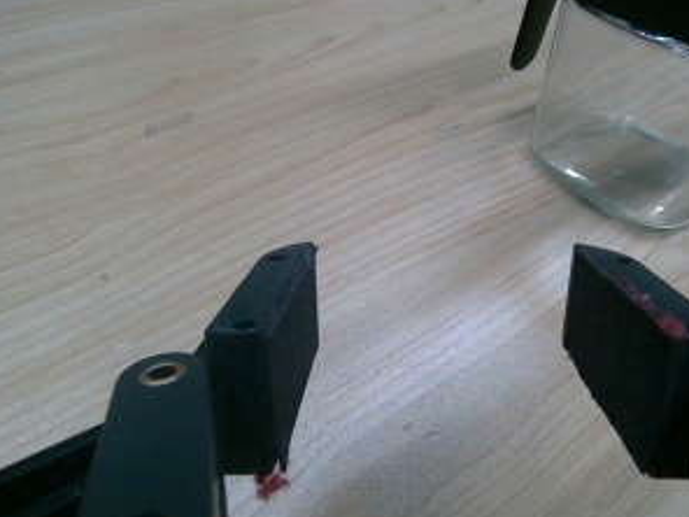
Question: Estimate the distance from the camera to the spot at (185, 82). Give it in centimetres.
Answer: Approx. 26.4 cm.

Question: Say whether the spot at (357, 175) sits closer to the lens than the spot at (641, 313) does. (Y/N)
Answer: N.

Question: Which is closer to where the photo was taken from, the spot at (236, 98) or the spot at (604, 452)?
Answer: The spot at (604, 452).

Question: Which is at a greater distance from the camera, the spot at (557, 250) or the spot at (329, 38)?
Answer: The spot at (329, 38).

